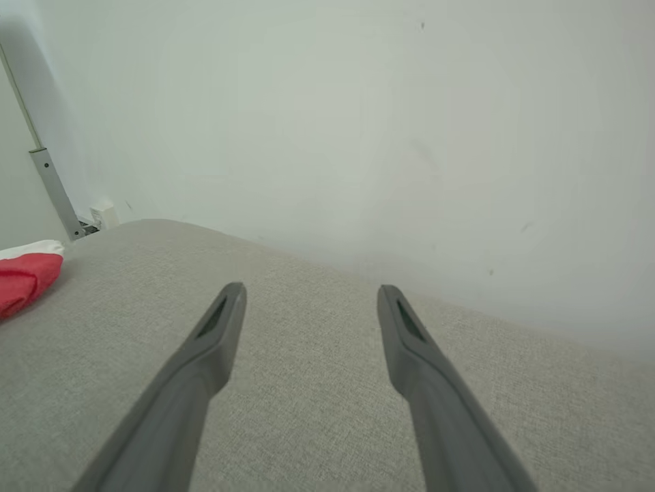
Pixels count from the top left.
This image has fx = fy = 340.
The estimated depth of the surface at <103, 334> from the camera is 27.1 cm.
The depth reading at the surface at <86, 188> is 112.0 cm.
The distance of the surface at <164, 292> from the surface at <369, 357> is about 21.5 cm.
